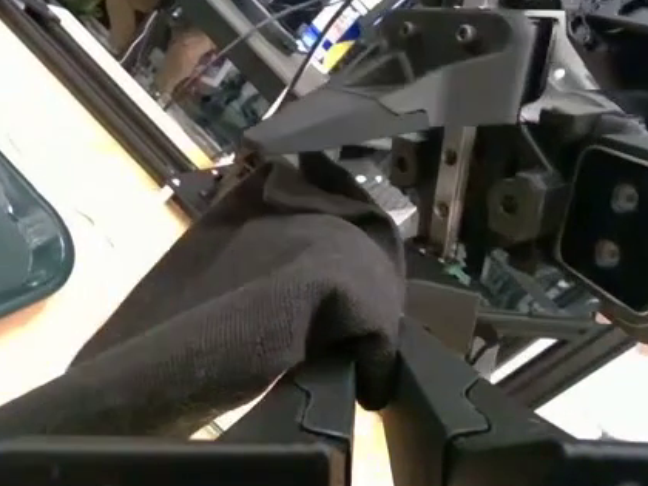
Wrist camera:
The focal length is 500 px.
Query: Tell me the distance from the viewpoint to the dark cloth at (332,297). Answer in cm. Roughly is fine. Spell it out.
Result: Nine centimetres.
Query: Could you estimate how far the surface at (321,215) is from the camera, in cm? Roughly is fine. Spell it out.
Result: Twelve centimetres.
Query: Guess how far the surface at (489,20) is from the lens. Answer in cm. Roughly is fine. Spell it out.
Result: Fifteen centimetres.
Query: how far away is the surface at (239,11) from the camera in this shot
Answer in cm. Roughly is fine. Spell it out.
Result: Ninety-seven centimetres.
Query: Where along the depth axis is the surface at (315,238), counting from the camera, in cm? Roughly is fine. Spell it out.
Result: Eleven centimetres.
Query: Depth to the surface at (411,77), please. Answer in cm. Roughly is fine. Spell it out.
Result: Seventeen centimetres.
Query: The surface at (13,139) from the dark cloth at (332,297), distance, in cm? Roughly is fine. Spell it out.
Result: Forty-four centimetres.
